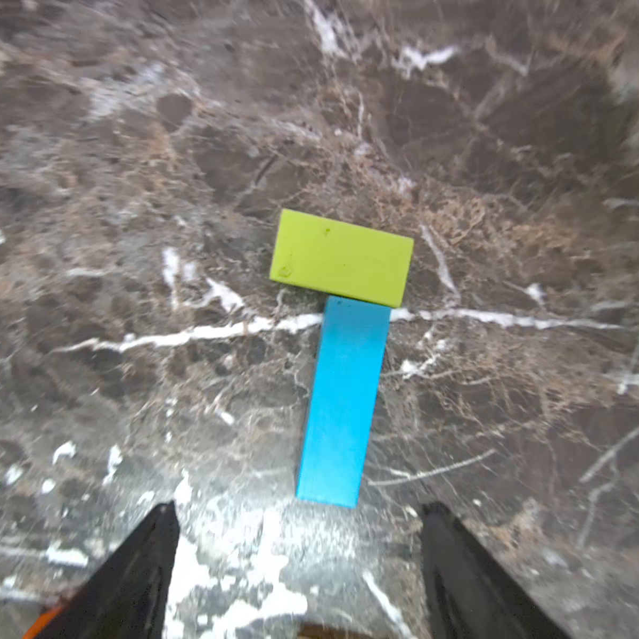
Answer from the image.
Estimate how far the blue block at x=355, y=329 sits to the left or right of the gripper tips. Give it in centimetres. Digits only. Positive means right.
2.5

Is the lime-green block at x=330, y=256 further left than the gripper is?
No

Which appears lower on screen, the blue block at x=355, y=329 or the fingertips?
The fingertips

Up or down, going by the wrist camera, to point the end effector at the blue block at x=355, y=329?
up

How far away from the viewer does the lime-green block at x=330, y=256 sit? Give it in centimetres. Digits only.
15.8

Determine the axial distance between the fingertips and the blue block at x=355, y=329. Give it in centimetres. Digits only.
7.9

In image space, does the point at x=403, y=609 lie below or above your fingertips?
Below

